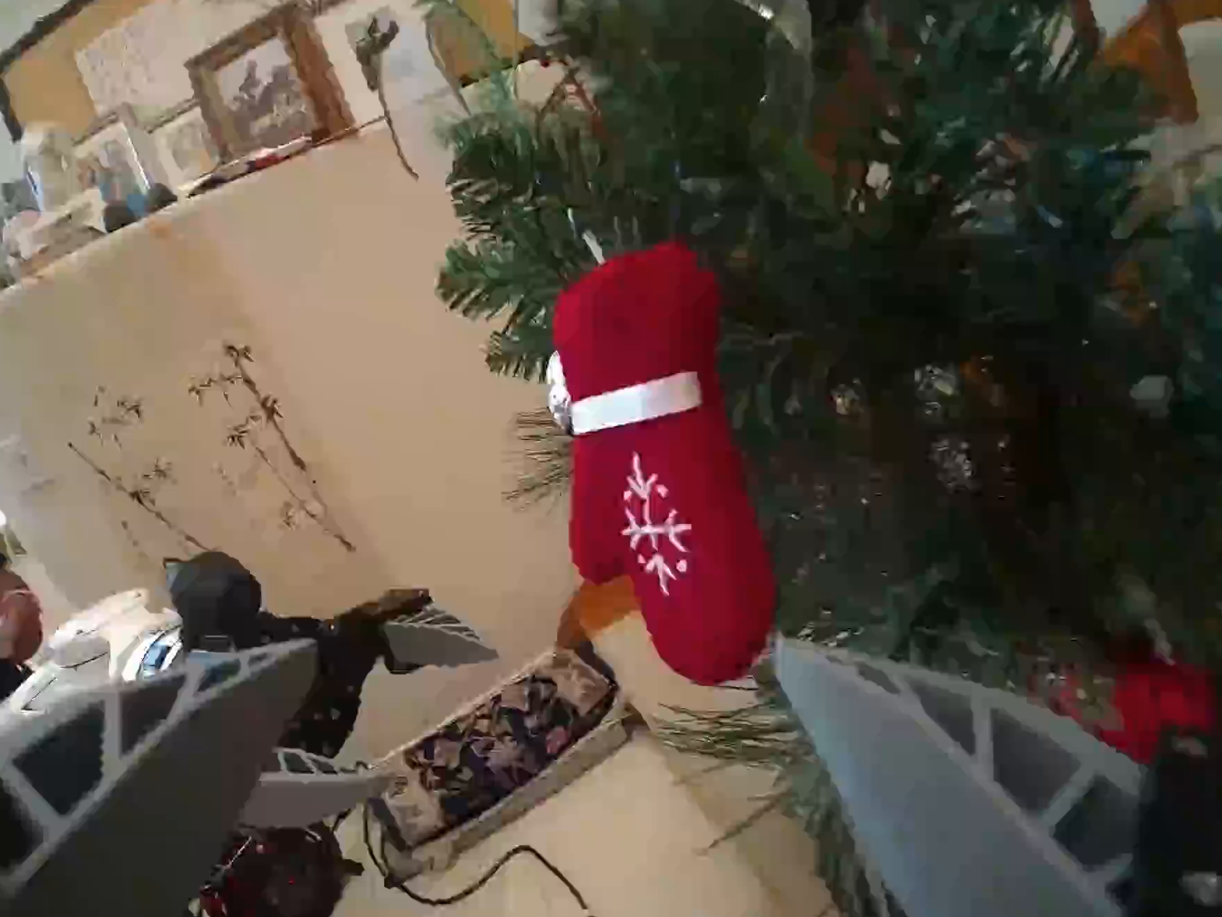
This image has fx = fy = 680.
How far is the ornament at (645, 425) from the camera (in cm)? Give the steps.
Real span ≈ 12.5 cm
Edges: (613, 258), (694, 680)
Apparent span = √((694 - 613)² + (680 - 258)²) = 430 px
Depth = focal length · real span / apparent span = 680 · 12.5 / 430 = 19.8 cm
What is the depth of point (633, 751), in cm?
161.5
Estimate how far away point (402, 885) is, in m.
1.508
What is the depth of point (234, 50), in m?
1.524
